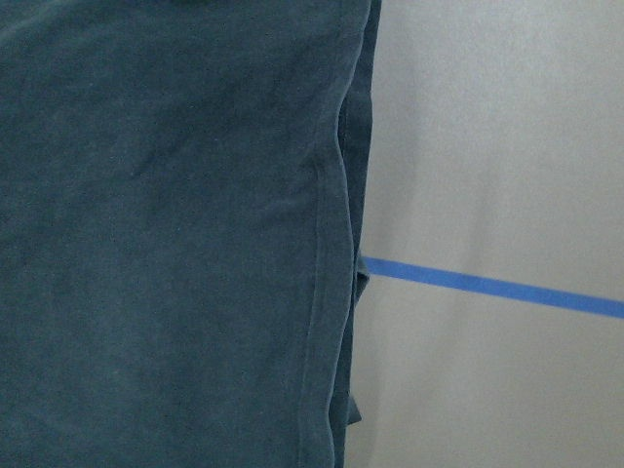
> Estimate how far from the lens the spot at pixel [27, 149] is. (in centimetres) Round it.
Around 28 centimetres
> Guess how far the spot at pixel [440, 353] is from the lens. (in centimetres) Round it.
Around 27 centimetres
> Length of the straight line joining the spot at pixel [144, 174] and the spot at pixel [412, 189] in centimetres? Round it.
Around 16 centimetres
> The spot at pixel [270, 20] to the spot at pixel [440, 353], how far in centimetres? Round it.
Around 22 centimetres
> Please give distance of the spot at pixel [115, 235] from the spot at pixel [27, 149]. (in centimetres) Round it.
Around 8 centimetres
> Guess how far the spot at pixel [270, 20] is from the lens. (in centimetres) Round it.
Around 27 centimetres
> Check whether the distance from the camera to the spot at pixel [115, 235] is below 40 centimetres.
Yep
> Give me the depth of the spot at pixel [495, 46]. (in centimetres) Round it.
Around 27 centimetres
